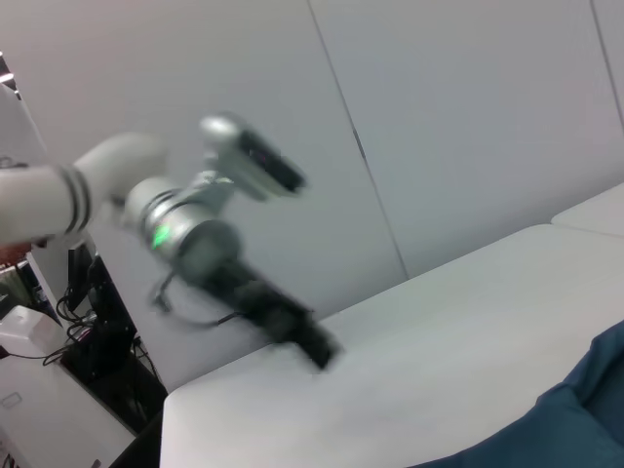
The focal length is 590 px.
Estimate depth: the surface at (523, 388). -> 49.8 centimeters, roughly.
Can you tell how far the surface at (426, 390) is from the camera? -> It's roughly 55.4 centimeters from the lens.
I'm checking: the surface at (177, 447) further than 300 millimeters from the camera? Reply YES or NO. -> YES
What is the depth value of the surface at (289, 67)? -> It's about 83.5 centimeters away.
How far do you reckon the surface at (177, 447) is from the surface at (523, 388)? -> They're about 37.2 centimeters apart.
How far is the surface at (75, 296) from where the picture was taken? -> Somewhere near 165.3 centimeters.
